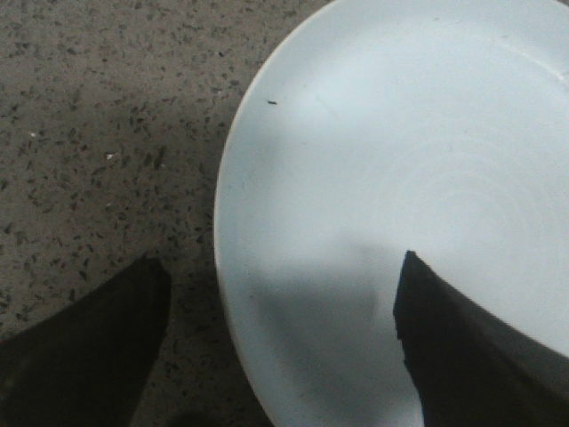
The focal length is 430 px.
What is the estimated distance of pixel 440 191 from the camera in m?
0.162

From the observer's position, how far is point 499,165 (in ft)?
0.555

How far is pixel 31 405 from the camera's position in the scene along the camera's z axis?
65 mm

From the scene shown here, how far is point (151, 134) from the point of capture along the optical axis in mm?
148

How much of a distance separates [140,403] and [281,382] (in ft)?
0.136

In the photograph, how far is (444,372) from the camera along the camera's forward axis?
8.9 cm

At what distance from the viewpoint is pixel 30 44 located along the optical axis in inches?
5.81

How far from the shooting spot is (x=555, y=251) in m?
0.165

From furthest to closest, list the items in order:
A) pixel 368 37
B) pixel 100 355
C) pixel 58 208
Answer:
pixel 368 37 → pixel 58 208 → pixel 100 355

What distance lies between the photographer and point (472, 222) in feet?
0.530

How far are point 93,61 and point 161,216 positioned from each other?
5.9 cm

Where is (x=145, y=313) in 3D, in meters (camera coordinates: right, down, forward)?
(-0.032, 0.028, 0.101)

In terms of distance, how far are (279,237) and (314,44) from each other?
6.7 centimetres

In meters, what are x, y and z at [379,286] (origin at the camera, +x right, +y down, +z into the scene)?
(0.032, 0.032, 0.150)

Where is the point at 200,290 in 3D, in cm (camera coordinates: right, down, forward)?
(-2.7, 3.1, 13.9)

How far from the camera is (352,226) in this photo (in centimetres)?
15.3

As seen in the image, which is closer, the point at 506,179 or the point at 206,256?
the point at 206,256

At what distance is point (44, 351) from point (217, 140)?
0.307 feet

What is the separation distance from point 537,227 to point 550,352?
0.105m

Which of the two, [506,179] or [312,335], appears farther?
[506,179]

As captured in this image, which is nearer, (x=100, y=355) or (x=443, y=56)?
(x=100, y=355)

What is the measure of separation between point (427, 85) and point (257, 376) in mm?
122

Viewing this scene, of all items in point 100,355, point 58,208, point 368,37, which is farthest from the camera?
point 368,37
